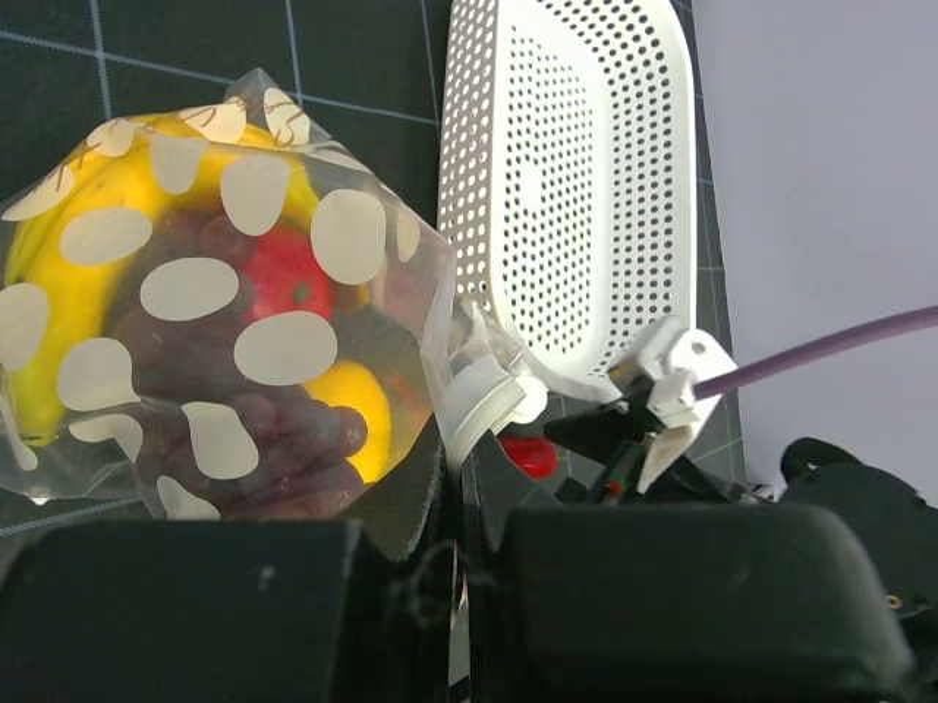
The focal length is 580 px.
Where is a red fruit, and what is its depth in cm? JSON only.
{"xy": [285, 271], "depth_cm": 21.3}
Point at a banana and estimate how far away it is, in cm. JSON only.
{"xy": [79, 292], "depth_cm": 20.9}
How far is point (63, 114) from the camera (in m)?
0.263
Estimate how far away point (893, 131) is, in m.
0.622
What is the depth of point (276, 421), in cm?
20.4
